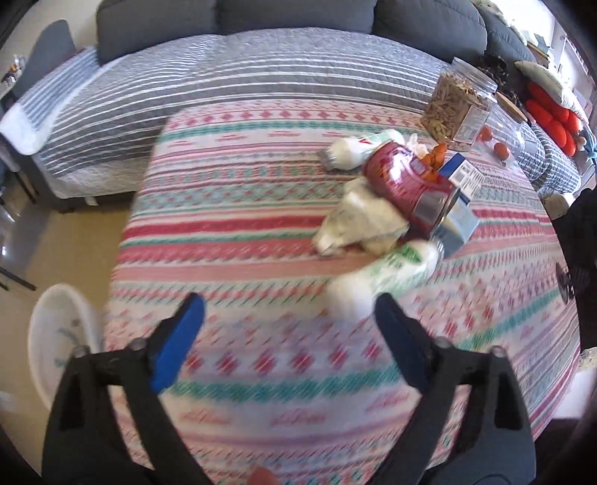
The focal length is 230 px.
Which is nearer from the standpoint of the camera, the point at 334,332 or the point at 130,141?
the point at 334,332

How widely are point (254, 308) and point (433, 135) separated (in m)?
0.38

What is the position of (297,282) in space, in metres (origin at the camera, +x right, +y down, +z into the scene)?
(0.006, 0.039, 0.186)

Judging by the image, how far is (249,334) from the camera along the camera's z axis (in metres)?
0.16

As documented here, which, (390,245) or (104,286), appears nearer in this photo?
(390,245)

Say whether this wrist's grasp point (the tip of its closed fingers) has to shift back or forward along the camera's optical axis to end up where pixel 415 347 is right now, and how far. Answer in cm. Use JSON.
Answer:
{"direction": "back", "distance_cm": 6.3}

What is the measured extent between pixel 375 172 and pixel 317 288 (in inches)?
4.23

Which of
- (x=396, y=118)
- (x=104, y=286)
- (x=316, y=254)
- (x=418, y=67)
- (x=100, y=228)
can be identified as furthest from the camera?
(x=100, y=228)

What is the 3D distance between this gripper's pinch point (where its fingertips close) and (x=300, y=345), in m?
0.06

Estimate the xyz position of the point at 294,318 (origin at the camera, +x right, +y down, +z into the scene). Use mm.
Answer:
(4, 65, 171)

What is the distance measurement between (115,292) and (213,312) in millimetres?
109

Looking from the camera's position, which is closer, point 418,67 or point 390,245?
point 390,245

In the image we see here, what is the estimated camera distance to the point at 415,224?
0.17m

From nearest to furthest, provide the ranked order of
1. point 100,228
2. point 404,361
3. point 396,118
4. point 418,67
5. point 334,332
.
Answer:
point 404,361 < point 334,332 < point 396,118 < point 418,67 < point 100,228

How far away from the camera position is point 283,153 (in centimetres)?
26.2

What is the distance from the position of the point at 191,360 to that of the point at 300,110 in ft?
1.11

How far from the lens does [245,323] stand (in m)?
0.17

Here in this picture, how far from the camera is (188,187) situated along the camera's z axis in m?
0.23

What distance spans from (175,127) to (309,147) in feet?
0.67

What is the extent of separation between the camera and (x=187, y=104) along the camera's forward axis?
12.95 inches

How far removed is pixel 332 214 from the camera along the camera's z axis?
0.616 feet

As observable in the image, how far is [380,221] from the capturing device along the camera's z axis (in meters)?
0.17

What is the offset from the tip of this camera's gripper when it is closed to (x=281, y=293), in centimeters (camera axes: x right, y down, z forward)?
(-0.6, 1.2, 5.1)

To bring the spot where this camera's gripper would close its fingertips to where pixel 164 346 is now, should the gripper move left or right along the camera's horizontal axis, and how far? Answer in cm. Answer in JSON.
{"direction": "left", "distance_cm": 4.6}

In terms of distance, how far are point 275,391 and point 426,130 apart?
0.42 metres

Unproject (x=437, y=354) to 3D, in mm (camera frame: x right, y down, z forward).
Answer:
(53, 43, 61)

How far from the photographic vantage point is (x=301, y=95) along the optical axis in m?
0.33
